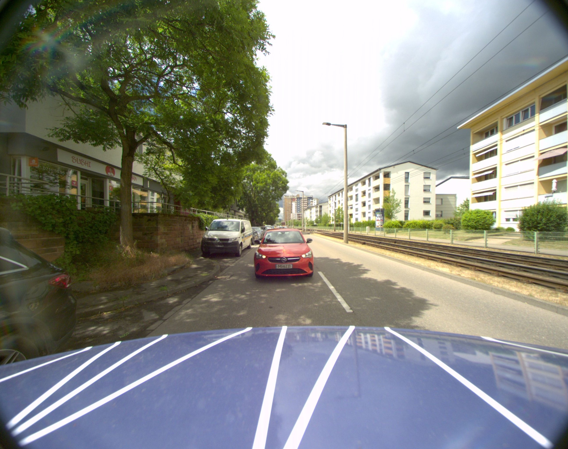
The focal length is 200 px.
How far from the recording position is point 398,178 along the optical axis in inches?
1676

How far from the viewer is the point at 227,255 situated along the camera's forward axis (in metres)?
9.55

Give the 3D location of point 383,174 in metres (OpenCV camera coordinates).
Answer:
(20.93, -11.16, 42.43)

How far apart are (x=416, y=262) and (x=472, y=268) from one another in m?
1.81

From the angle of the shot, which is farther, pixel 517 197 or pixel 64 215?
pixel 517 197

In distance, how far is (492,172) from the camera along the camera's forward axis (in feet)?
77.3

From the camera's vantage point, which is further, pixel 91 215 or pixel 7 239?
pixel 91 215

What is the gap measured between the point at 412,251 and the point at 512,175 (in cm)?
2030

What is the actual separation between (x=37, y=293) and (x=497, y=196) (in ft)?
113

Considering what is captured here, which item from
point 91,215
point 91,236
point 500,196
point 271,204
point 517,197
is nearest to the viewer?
point 91,236

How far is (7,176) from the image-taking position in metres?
6.75

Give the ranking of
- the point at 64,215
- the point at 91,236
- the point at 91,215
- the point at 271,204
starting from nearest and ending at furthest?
1. the point at 64,215
2. the point at 91,236
3. the point at 91,215
4. the point at 271,204

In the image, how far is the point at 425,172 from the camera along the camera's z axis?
4291cm

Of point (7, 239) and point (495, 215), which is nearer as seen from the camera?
point (7, 239)

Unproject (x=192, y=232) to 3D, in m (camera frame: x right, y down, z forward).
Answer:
(-4.97, 0.32, 10.70)

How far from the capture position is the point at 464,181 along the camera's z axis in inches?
1681

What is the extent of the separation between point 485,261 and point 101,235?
51.3 ft

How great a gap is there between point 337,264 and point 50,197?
9.31 meters

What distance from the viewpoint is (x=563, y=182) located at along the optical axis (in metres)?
18.3

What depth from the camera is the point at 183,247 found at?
9.76 metres

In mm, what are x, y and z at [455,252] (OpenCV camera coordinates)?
(9662, 1451, 11317)

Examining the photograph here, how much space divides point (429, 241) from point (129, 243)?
21116 mm

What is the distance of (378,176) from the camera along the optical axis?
47667 millimetres
